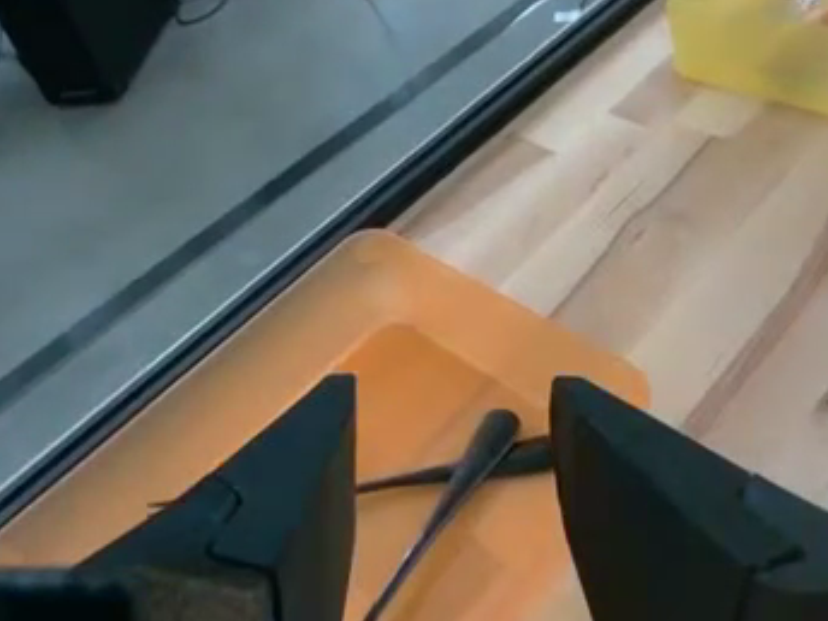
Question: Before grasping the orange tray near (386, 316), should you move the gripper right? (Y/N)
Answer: N

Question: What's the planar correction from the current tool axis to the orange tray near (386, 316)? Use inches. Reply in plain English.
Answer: To line the gripper up with the orange tray near (386, 316) in its own frame, it should move 0.4 in left and 5.0 in down.

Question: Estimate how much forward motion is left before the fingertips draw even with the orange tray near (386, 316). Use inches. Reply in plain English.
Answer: The axial distance from the jaws to the orange tray near (386, 316) is 13.1 in.

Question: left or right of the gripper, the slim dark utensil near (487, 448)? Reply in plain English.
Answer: In the photo, the slim dark utensil near (487, 448) is found to the right of the gripper.

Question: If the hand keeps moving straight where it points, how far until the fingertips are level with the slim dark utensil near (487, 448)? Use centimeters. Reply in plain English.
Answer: The gripper's remaining advance to be level with the slim dark utensil near (487, 448) is 24.3 cm.

